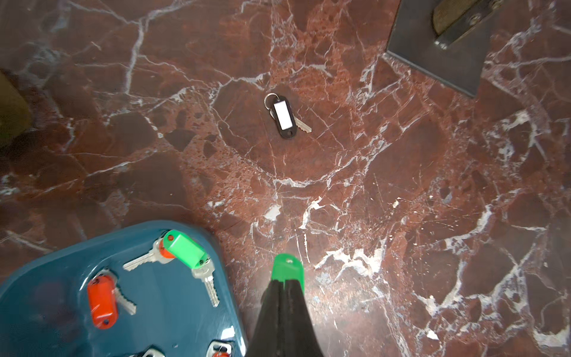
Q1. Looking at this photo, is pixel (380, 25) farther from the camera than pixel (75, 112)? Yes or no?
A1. Yes.

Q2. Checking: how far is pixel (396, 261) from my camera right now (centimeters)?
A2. Approximately 25.1 centimetres.

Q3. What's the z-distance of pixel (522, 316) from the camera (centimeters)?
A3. Approximately 27.2 centimetres.

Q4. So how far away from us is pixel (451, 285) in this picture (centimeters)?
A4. Approximately 26.0 centimetres.

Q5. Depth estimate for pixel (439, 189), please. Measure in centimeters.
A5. Approximately 26.7 centimetres.

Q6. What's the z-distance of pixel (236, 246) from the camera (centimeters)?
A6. Approximately 22.4 centimetres.

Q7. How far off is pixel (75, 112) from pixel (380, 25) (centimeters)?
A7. Approximately 37.5 centimetres.

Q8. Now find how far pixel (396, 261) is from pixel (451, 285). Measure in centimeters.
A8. Approximately 8.5 centimetres.

